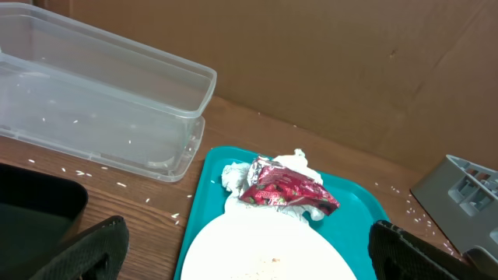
Identify whether the teal tray at [343, 228] is left or right of the gripper in the image. Reply in plain English. -> In the photo, the teal tray at [343, 228] is found to the right of the gripper.
How much further along its pointing direction must the tool tip go to reach the level of the teal tray at [343, 228]? Reply in plain English. -> Only counting the approach direction, the teal tray at [343, 228] is forward of the fingertip plane by 7.9 in.
